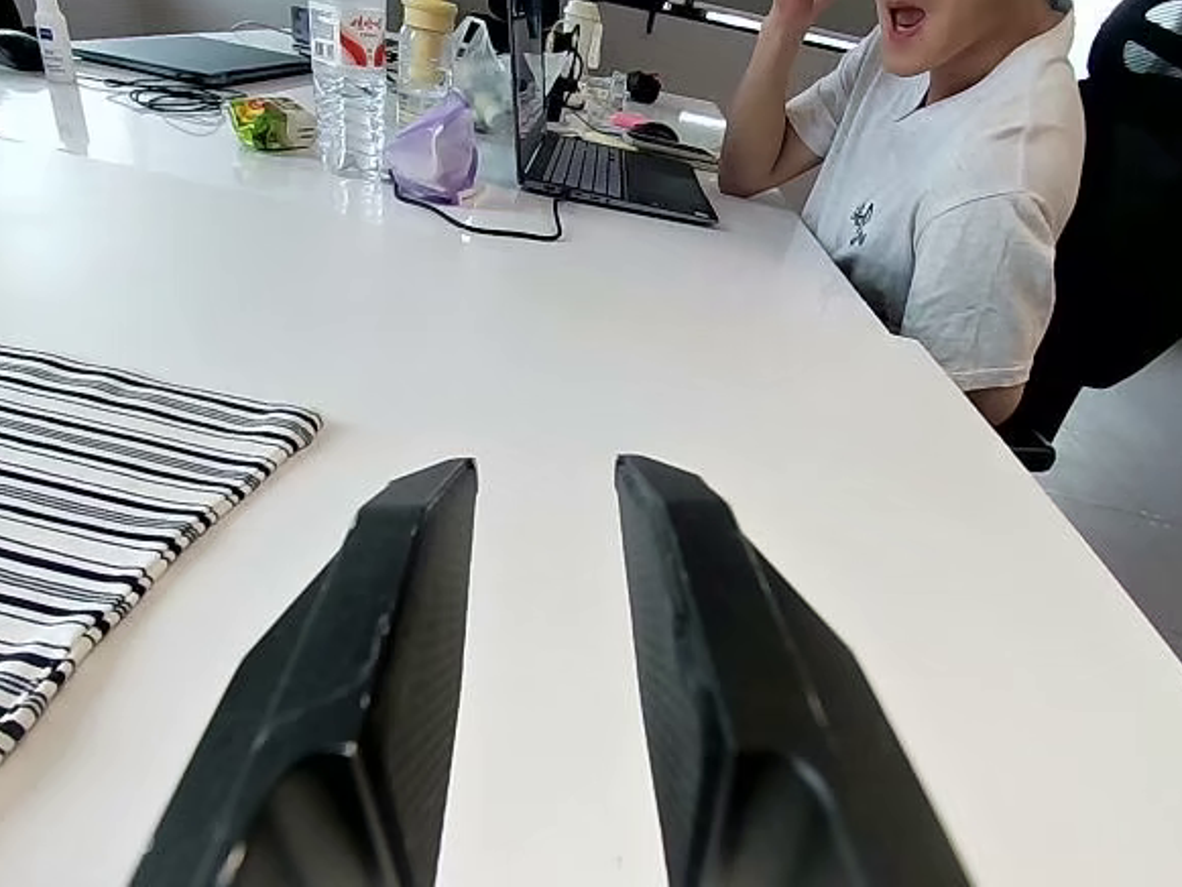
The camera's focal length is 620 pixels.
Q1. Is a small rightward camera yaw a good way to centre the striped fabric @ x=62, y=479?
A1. No.

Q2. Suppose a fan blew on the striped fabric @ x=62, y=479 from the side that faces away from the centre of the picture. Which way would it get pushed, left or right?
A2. Right.

